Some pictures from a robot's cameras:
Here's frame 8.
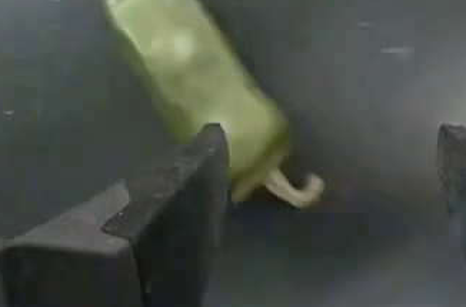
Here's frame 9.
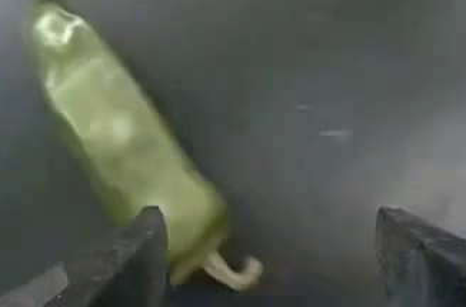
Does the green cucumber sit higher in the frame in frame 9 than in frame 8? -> no
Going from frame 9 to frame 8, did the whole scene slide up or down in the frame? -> up
